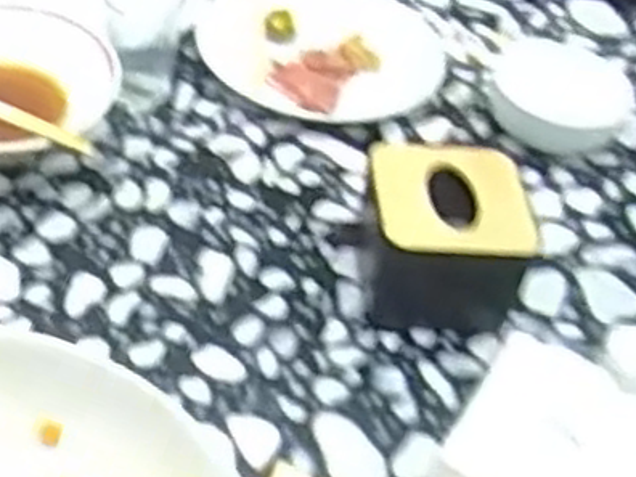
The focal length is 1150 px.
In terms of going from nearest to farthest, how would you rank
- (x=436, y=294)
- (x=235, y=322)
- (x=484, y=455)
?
(x=484, y=455) → (x=235, y=322) → (x=436, y=294)

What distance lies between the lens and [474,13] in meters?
1.158

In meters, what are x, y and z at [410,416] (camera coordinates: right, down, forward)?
(0.061, 0.118, 0.777)

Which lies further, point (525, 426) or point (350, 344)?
point (350, 344)

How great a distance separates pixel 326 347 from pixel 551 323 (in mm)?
173

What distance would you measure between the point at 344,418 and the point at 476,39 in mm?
504

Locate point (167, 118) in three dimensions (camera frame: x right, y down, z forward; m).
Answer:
(-0.128, -0.103, 0.972)

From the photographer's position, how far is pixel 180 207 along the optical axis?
894mm

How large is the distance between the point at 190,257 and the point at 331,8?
385 millimetres

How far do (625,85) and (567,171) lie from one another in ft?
0.447

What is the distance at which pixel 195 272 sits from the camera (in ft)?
2.765

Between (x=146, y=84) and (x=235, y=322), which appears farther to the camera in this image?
(x=146, y=84)

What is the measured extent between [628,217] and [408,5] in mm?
321

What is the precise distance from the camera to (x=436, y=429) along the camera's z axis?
774mm

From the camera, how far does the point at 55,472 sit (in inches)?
14.88

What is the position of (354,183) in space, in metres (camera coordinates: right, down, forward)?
(0.029, -0.045, 0.944)

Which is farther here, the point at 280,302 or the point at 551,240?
the point at 551,240

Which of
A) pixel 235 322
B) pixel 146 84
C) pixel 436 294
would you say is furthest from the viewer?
pixel 146 84

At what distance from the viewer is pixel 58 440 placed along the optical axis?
1.234ft

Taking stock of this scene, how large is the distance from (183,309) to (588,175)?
0.383 metres

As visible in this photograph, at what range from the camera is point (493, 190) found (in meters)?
0.836

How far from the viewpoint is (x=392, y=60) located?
109.1 cm

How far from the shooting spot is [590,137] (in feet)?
3.246
